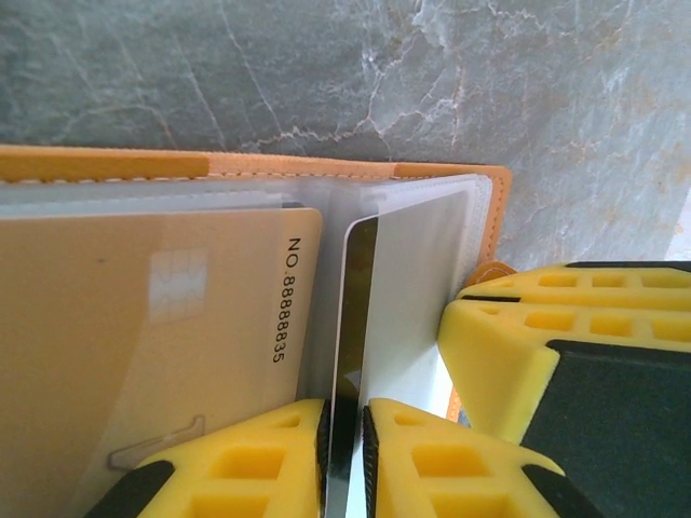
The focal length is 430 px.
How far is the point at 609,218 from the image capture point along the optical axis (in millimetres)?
250

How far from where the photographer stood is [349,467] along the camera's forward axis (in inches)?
3.81

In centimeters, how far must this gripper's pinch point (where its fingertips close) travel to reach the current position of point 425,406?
4.2

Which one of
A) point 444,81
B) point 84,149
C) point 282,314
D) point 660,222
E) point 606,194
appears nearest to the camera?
point 84,149

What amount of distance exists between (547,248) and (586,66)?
7.5 centimetres

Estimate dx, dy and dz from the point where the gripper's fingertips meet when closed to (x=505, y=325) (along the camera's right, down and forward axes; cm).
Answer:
(3.7, -2.0, 0.4)

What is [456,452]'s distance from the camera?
0.070 m

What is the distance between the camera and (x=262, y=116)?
7.1 cm

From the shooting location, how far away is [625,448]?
8.1cm

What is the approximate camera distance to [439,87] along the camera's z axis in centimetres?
10.2

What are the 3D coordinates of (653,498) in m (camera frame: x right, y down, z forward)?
(0.060, 0.045, 0.081)

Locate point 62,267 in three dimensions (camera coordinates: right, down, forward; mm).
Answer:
(-33, 1, 50)

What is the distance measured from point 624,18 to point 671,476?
175 mm

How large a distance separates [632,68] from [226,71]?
0.696 feet

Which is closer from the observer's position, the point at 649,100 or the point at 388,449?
the point at 388,449

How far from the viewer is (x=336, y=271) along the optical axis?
0.079 m

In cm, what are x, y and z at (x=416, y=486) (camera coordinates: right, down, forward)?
(1.0, 3.1, 5.7)

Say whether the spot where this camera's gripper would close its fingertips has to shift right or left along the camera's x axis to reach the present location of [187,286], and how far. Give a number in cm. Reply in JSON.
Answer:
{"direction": "left", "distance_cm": 2.3}

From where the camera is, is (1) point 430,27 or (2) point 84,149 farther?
(1) point 430,27

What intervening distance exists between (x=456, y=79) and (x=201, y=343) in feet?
0.284

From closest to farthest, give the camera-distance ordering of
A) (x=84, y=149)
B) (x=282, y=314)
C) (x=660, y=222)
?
1. (x=84, y=149)
2. (x=282, y=314)
3. (x=660, y=222)

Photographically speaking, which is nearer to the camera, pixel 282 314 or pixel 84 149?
pixel 84 149

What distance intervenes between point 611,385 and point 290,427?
2.36 inches

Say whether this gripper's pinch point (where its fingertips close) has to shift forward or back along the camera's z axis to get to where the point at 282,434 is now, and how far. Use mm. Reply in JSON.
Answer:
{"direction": "back", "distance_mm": 21}

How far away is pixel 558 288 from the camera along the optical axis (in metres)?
0.113

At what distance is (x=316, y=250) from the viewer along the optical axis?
0.076 meters
